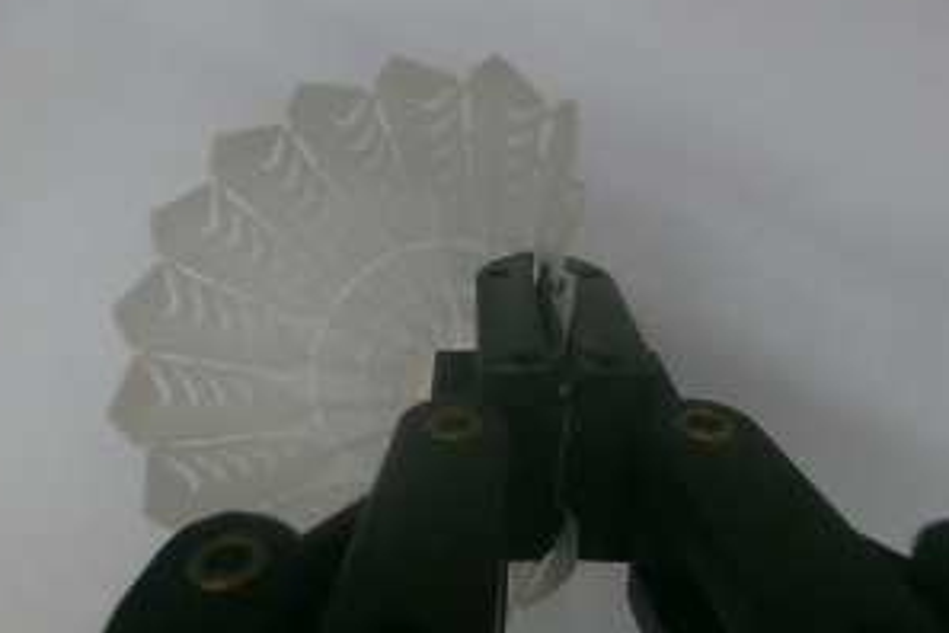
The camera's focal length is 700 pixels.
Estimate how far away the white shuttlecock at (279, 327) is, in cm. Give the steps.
Actual size ≈ 13.4 cm
Edge pixels: (144, 488), (502, 63)
Apparent size = √((502 - 144)² + (488 - 63)²) = 556 px
Distance from the camera = focal length · actual size / apparent size = 700 · 13.4 / 556 = 16.9 cm
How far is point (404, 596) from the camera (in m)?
0.052
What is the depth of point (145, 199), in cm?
17.3
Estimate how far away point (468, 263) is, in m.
0.169
